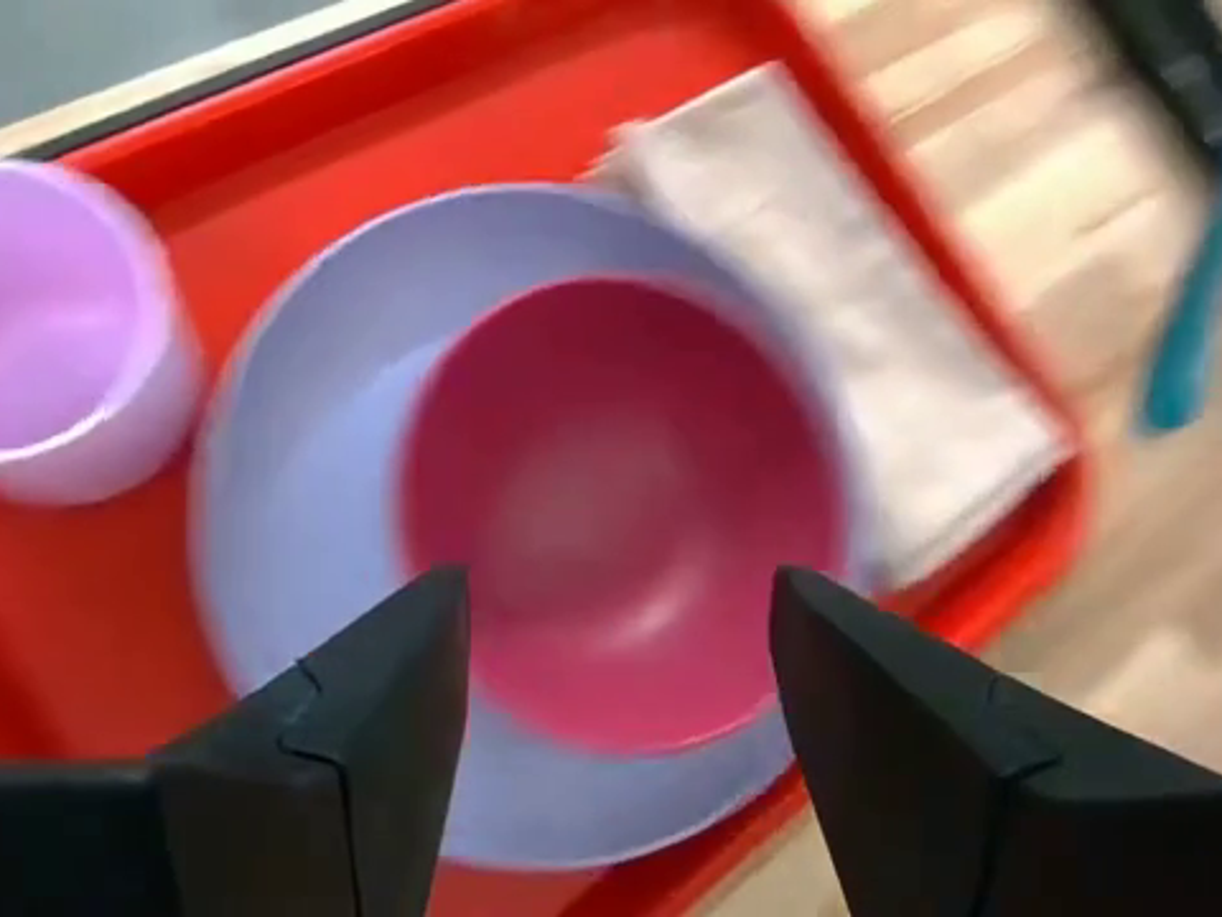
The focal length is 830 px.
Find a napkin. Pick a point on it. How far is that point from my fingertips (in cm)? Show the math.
Where the fingertips would meet: pixel (634, 611), depth ≈ 11.0 cm
Napkin: pixel (737, 166), depth ≈ 38.0 cm
Forward = object depth - fingertip depth = 38.0 - 11.0 = 27.0 cm
Right of the fingertips ≈ 7.3 cm
Down from the fingertips ≈ -15.8 cm
Straight-line distance = √(forward² + right² + down²) = √(27.0² + 7.3² + (-15.8)²) = 32.1 cm
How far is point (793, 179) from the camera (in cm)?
38.9
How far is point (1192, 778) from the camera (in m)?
0.058
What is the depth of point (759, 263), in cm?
38.2
